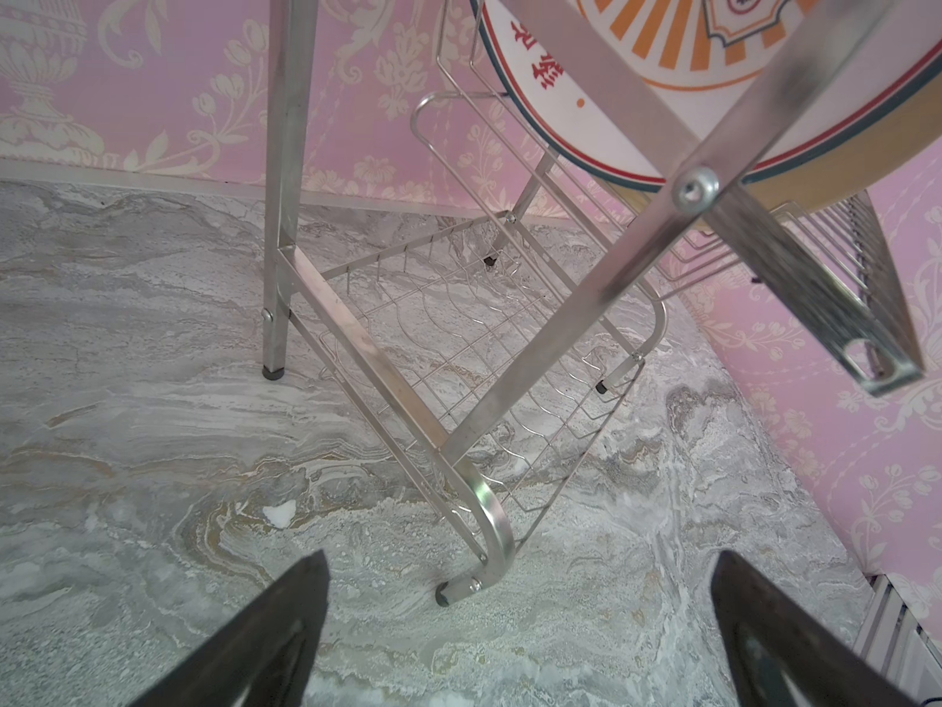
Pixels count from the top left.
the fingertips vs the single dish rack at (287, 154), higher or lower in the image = lower
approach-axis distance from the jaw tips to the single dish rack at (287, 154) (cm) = 15.4
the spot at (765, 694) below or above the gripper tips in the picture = below
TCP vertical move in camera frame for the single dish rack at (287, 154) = up
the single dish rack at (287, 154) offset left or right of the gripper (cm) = 11.6 to the left
